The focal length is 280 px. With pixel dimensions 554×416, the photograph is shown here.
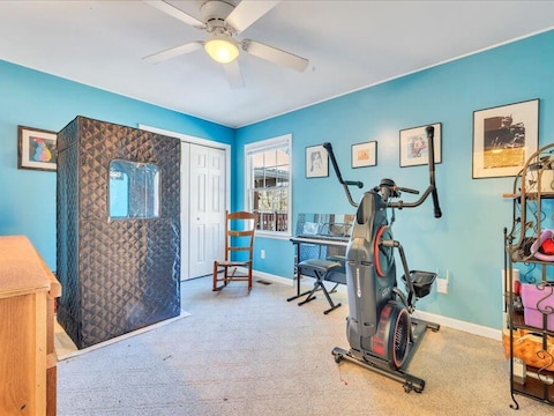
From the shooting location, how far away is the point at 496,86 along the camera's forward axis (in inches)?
86.3

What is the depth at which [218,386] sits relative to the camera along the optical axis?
5.89 feet

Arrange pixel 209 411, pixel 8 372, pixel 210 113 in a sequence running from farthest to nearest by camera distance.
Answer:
1. pixel 210 113
2. pixel 209 411
3. pixel 8 372

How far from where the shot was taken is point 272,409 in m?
1.57

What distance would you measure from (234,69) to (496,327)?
3004 millimetres

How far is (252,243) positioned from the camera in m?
3.81

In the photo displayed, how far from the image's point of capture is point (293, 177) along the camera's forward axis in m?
3.92

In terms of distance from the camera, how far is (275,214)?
169 inches

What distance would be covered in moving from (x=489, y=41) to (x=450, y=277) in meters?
2.05

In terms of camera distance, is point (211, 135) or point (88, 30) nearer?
point (88, 30)

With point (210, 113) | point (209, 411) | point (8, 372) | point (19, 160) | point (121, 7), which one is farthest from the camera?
point (210, 113)

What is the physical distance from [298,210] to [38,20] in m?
2.99

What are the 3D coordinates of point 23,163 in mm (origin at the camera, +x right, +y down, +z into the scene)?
(-2472, -440, 3013)

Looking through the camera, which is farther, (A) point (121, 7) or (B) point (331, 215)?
(B) point (331, 215)

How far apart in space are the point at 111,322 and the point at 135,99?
2664mm

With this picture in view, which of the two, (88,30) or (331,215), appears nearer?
(88,30)

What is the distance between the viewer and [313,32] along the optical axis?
7.17 feet

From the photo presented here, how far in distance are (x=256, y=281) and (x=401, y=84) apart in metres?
3.16

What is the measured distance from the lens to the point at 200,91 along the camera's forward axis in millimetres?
3415

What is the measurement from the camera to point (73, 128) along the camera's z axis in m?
2.38

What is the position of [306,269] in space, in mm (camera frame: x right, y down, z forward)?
(382, 752, 3373)

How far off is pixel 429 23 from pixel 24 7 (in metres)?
2.87

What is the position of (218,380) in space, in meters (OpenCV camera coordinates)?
(-0.36, 1.12, 1.85)
